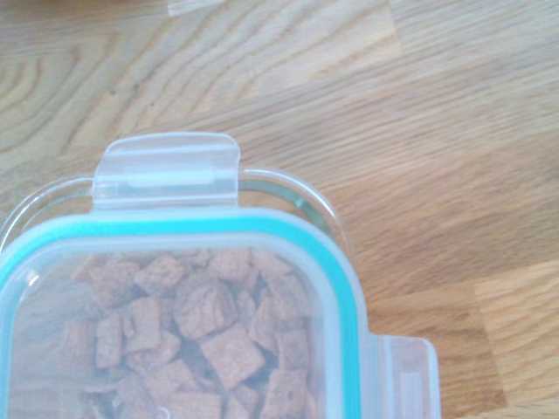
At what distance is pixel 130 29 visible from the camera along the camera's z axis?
0.255 meters

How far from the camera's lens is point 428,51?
0.233 m

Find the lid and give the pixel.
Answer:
(188, 263)

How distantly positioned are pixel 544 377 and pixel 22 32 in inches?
11.24

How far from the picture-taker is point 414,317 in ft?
0.712

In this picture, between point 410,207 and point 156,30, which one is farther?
point 156,30

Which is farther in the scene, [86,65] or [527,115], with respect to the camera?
[86,65]

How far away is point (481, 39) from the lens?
0.231 meters

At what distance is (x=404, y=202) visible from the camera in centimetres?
22.4

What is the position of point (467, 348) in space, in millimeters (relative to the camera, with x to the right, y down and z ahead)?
(73, 55, 213)

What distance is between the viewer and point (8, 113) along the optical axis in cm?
25.7

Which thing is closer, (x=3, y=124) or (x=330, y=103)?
(x=330, y=103)

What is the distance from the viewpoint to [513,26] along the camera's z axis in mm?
230

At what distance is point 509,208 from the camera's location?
21.8cm

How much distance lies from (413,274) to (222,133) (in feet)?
0.347

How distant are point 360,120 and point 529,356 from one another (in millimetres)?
119

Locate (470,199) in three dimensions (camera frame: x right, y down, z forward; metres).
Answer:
(0.077, -0.006, 0.221)
